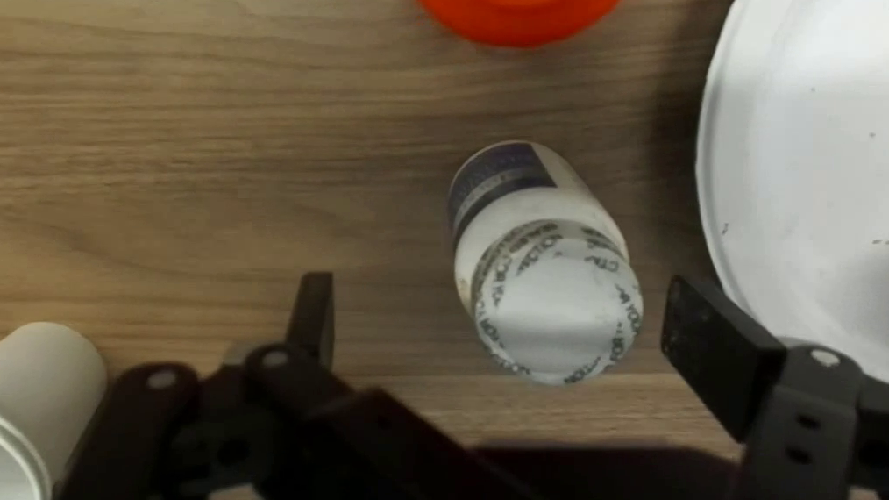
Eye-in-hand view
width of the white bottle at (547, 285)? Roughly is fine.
44 mm.
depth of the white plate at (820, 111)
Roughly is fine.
211 mm.
